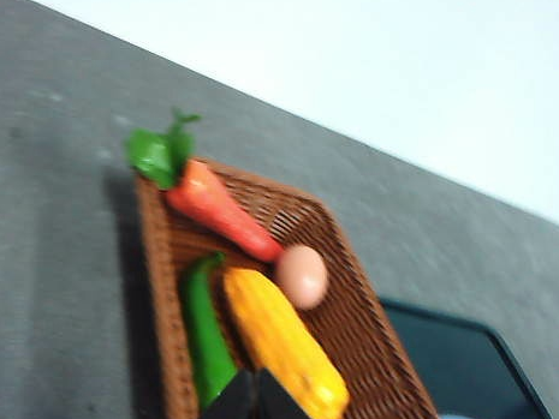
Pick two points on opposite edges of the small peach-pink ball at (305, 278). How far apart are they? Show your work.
Actual size ≈ 5.3 cm
Opposite edges: (284, 251), (322, 300)
Size in the image = √((322 - 284)² + (300 - 251)²) = 62 px
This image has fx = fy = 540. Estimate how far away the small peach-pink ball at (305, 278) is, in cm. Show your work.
Depth = focal length · actual size / size in the image = 540 · 5.3 / 62 = 46.2 cm
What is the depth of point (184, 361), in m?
0.29
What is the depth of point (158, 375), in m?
0.36
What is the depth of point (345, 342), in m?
0.43
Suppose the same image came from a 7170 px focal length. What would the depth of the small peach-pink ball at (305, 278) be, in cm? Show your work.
Depth = focal length · actual size / size in the image = 7170 · 5.3 / 62 = 612.9 cm
